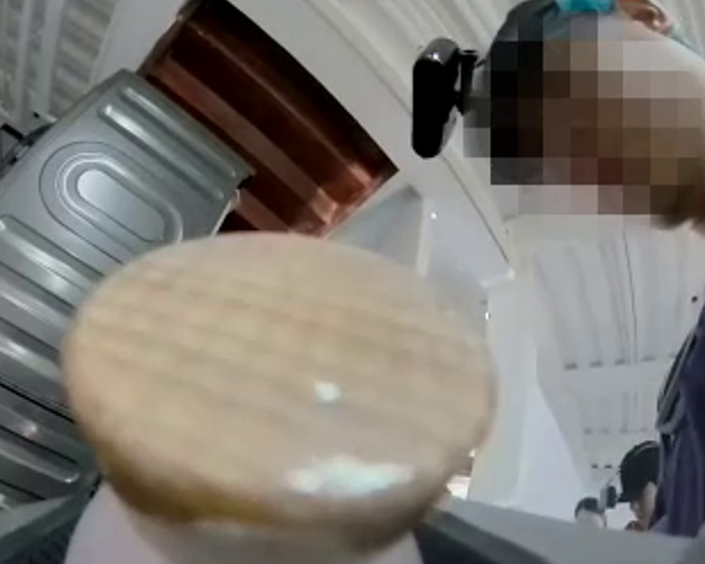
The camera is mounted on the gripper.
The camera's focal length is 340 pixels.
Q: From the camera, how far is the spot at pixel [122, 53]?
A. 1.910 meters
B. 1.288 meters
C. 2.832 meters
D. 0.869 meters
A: B
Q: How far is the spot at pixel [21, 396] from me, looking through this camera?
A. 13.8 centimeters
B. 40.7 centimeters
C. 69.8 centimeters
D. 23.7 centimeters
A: B
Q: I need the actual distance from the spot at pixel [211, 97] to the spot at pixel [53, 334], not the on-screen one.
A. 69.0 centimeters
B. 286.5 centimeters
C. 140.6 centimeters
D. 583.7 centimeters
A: C
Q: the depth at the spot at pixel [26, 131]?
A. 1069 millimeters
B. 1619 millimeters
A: B
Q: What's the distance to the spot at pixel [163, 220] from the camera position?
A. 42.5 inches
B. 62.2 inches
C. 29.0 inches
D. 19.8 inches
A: C
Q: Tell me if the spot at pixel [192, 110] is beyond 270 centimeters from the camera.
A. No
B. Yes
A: A
